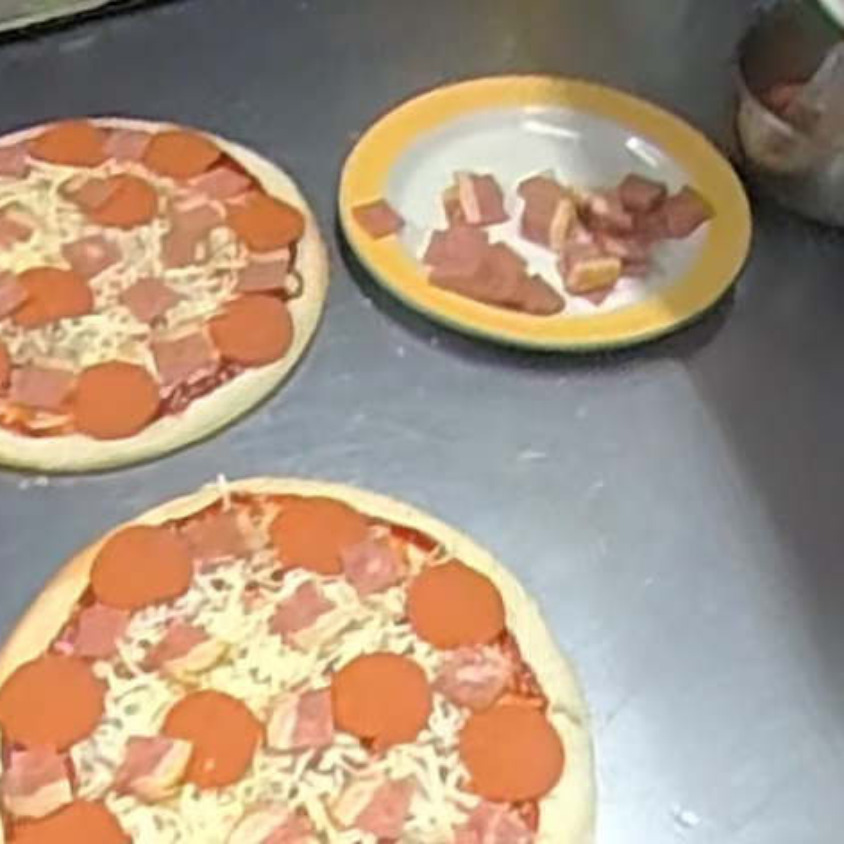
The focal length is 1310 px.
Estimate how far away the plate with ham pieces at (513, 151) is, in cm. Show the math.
Endpoints: (340, 172), (748, 254)
True size: about 25.3 cm
Size in pixels = sqrt((748 - 340)^2 + (254 - 172)^2) = 416 px
Depth = focal length * true size / size in pixels = 1310 * 25.3 / 416 = 79.7 cm
